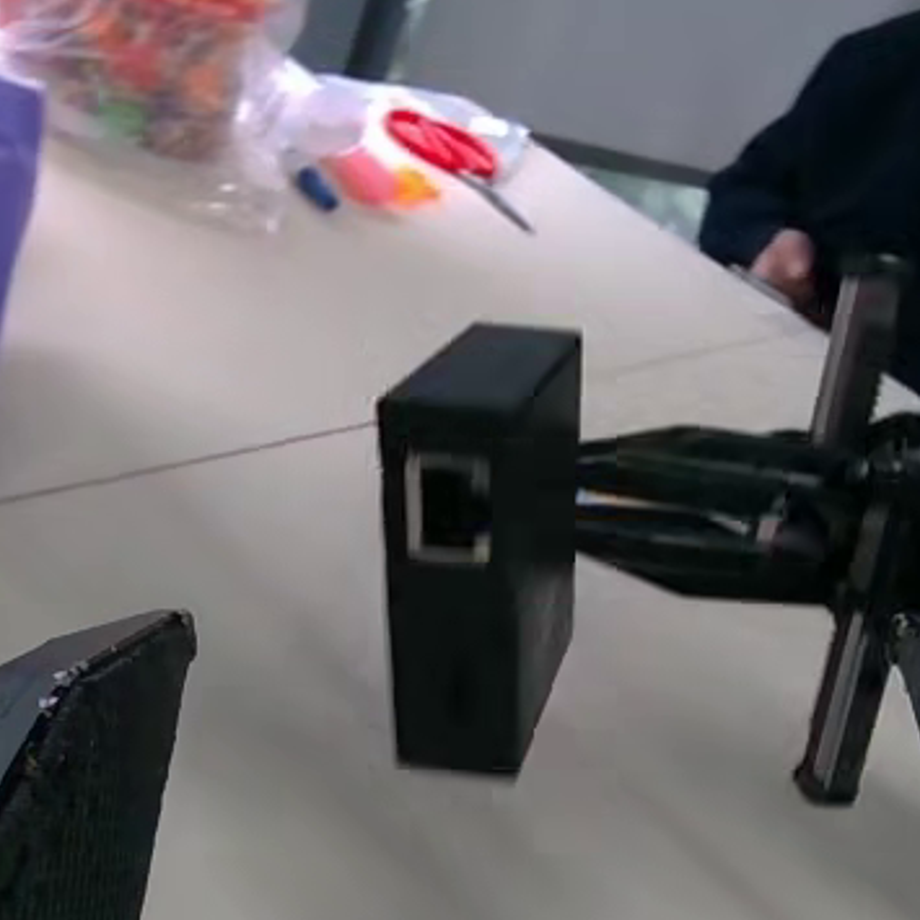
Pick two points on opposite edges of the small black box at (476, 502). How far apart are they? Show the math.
Physical size ≈ 7.8 cm
Opposite edges: (469, 770), (482, 327)
Size in pixels = sqrt((482 - 469)^2 + (770 - 327)^2) = 443 px
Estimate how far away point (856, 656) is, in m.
0.198
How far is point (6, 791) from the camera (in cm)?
6.4
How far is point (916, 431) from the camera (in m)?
0.199
